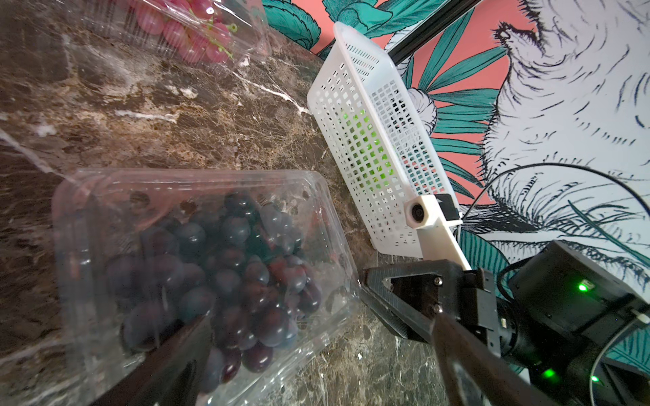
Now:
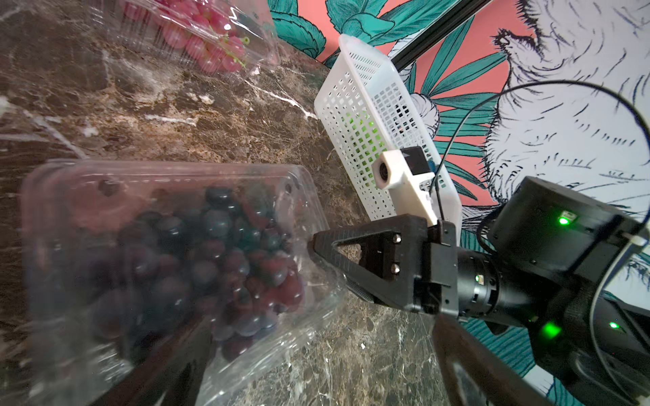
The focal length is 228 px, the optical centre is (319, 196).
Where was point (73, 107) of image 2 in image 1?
[23, 102]
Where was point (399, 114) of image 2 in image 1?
[395, 108]
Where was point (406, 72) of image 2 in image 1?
[403, 66]
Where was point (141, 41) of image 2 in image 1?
[110, 25]
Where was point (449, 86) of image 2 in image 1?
[447, 81]
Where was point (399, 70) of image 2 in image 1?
[397, 64]
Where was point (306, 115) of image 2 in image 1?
[299, 110]
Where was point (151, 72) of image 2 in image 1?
[123, 62]
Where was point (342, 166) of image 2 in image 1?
[336, 165]
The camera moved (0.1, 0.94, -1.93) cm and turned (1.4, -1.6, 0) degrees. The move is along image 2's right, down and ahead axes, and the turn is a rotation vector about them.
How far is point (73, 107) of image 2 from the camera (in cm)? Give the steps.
Same point in image 1: (23, 102)
Lens distortion: small
With the camera's turn undone = (23, 102) rotated by (-1.4, 1.6, 0) degrees = (42, 112)
Parallax in x = 42 - 73 = -31 px
Pixels from centre = 42 - 319 = -277 px
Depth = (focal length * move right - pixels from centre * move ahead) / parallax = (228 * 0.1 - (-277) * (-1.93)) / (-31) = (22.8 - 534.61) / (-31) = -511.81 / (-31) = 16.5 cm
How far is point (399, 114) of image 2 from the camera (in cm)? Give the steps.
Same point in image 1: (395, 108)
Lens distortion: small
With the camera's turn undone = (395, 108) rotated by (-1.4, 1.6, 0) degrees = (401, 114)
Parallax in x = 401 - 399 = 2 px, too small to triangulate
Depth ≈ 51.4 cm
